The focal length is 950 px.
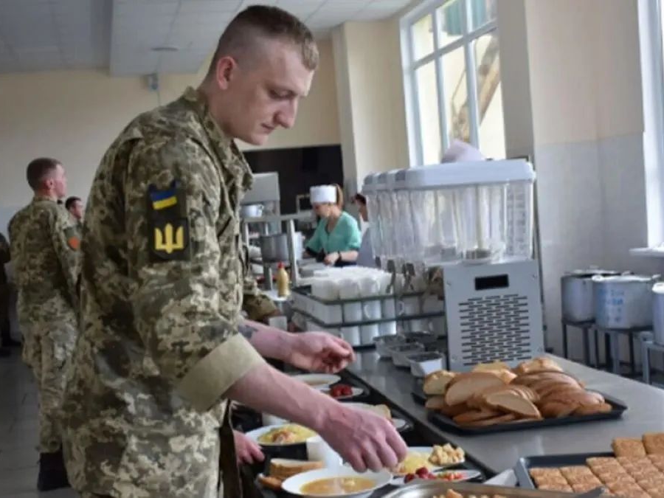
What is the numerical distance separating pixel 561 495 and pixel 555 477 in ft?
0.58

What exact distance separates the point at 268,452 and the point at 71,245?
9.24ft

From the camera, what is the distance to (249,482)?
2.10m

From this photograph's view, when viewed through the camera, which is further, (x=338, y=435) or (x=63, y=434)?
(x=63, y=434)

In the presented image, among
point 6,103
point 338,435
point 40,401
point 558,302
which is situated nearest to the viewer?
point 338,435

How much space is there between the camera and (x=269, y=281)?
220 inches

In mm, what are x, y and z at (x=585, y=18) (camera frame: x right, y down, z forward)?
(1807, -1642, 6762)

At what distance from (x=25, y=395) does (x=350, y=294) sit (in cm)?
521

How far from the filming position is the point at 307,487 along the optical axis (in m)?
1.85

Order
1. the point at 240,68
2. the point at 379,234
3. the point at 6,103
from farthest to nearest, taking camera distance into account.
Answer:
the point at 6,103 > the point at 379,234 > the point at 240,68

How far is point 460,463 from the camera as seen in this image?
1.89m

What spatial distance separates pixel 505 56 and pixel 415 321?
468 centimetres

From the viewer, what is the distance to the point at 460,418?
2101mm

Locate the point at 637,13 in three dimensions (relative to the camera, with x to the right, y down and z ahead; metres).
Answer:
(1.98, -1.53, 6.15)

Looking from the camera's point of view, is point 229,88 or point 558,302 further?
point 558,302

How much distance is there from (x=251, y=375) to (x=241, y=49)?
0.56 metres

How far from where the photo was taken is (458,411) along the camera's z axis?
7.09ft

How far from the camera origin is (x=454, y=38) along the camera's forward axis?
29.6ft

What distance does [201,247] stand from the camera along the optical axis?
135 cm

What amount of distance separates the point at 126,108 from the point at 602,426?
32.7 ft

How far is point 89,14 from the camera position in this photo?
8318mm

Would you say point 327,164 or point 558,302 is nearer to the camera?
point 558,302

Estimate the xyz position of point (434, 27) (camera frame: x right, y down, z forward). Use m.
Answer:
(1.03, -2.22, 9.49)
